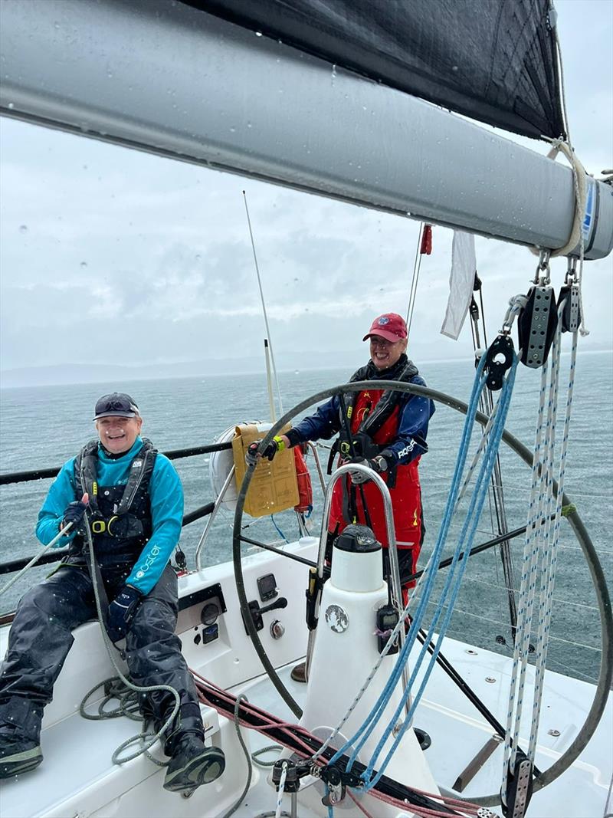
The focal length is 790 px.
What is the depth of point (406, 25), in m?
1.285
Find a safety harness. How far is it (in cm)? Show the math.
Position in the image: (374, 416)
Edge pixels: (330, 474), (405, 355)
Span in the image = sqrt((405 - 330)^2 + (474 - 355)^2) = 141 px
Actual span ≈ 51.3 cm
Depth = focal length * actual span / span in the image = 790 * 51.3 / 141 = 287.4 cm
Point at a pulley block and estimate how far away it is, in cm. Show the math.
Position in the image: (537, 326)
Edge pixels: (531, 368), (542, 285)
Span in the image = sqrt((542 - 531)^2 + (368 - 285)^2) = 84 px
Actual span ≈ 16.1 cm
Depth = focal length * actual span / span in the image = 790 * 16.1 / 84 = 151.4 cm
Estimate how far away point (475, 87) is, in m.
1.406
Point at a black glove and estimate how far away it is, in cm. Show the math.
Position in the image: (122, 612)
Edge pixels: (111, 642), (132, 587)
Span in the image = sqrt((132 - 111)^2 + (642 - 587)^2) = 59 px
Actual span ≈ 18.5 cm
Depth = focal length * actual span / span in the image = 790 * 18.5 / 59 = 247.7 cm
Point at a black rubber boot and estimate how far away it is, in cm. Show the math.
Position in the image: (193, 764)
Edge pixels: (163, 786), (217, 747)
Span in the image = sqrt((217 - 163)^2 + (786 - 747)^2) = 67 px
Actual span ≈ 18.5 cm
Depth = focal length * actual span / span in the image = 790 * 18.5 / 67 = 218.1 cm
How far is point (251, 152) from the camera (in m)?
1.174
